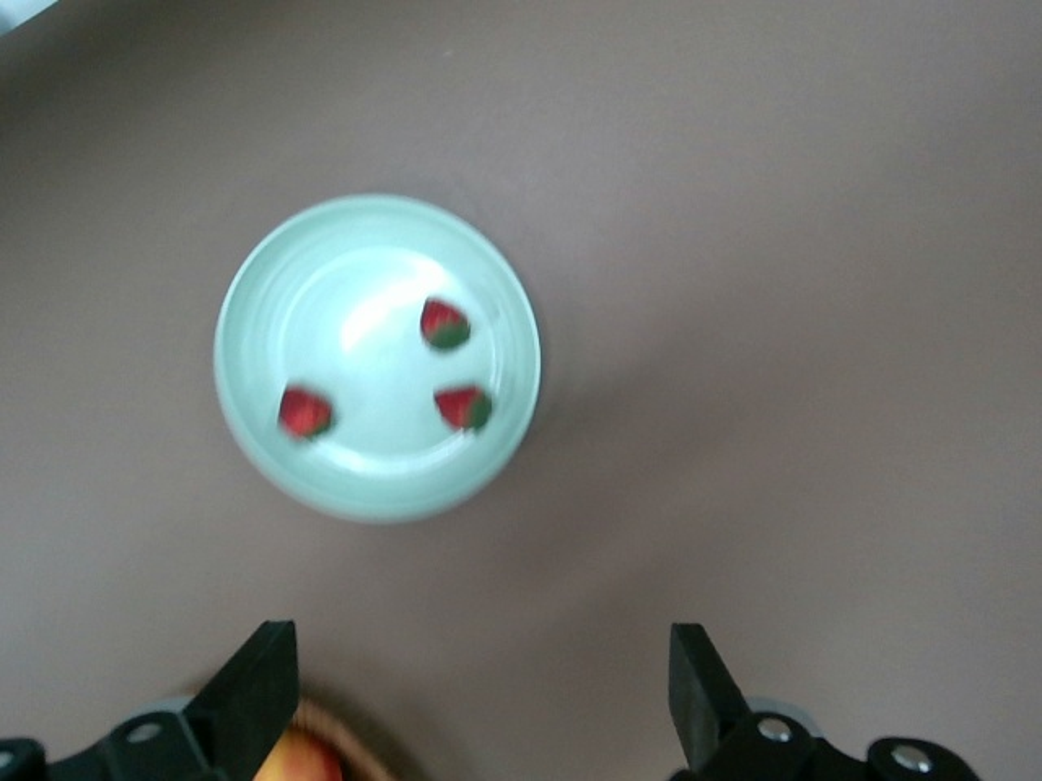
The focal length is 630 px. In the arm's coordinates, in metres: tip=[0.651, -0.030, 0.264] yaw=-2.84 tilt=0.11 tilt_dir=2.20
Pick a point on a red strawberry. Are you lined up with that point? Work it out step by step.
Red strawberry: at (464, 407)
Going straight down, the gripper lands at: (496, 419)
Gap right in the picture ≈ -0.019 m
Gap up in the picture ≈ 0.012 m
Picture right, in the arm's axes = (cos(yaw), sin(yaw)) = (cos(-2.84), sin(-2.84)) = (-0.955, -0.297)
Picture up, in the arm's axes = (-sin(yaw), cos(yaw)) = (0.297, -0.955)
Move = gap right × picture right + gap up × picture up = -0.019 × (-0.955, -0.297) + 0.012 × (0.297, -0.955) = (0.022, -0.006) m
Goal = tip + move = (0.651, -0.030) + (0.022, -0.006) = (0.673, -0.036) m
Distance to move = √(0.022² + (-0.006)²) = 0.023 m
Lined up (within 0.02 m)? 0.023 ≥ 0.02, so no
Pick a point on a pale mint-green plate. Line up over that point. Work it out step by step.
Pale mint-green plate: at (323, 305)
Going straight down, the gripper lands at: (496, 419)
Gap right in the picture ≈ -0.108 m
Gap up in the picture ≈ 0.077 m
Picture right, in the arm's axes = (cos(yaw), sin(yaw)) = (cos(-2.84), sin(-2.84)) = (-0.955, -0.297)
Picture up, in the arm's axes = (-sin(yaw), cos(yaw)) = (0.297, -0.955)
Move = gap right × picture right + gap up × picture up = -0.108 × (-0.955, -0.297) + 0.077 × (0.297, -0.955) = (0.126, -0.041) m
Goal = tip + move = (0.651, -0.030) + (0.126, -0.041) = (0.777, -0.071) m
Distance to move = √(0.126² + (-0.041)²) = 0.133 m
Lined up already (within 0.02 m)? 0.133 ≥ 0.02, so no
